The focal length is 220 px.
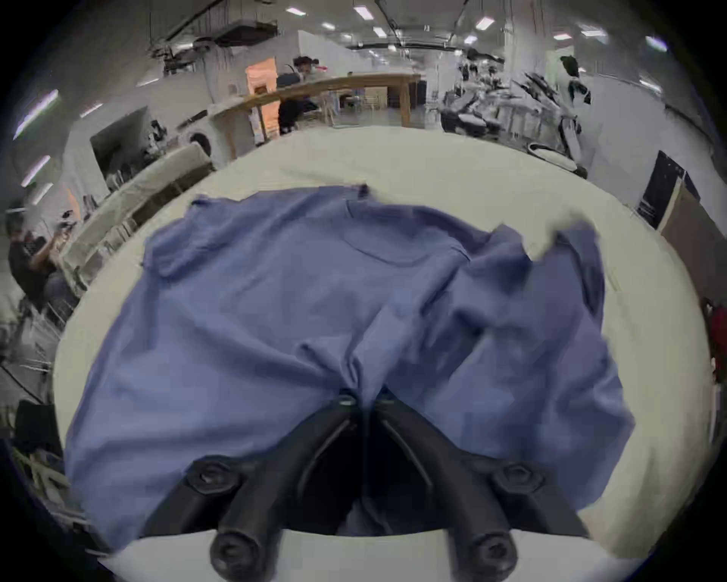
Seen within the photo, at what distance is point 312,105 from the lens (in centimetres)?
184.7

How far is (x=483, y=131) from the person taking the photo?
227.8cm

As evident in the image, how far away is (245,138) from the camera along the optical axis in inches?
64.08

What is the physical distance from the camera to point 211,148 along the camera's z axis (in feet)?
4.802

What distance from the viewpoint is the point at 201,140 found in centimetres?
138.4

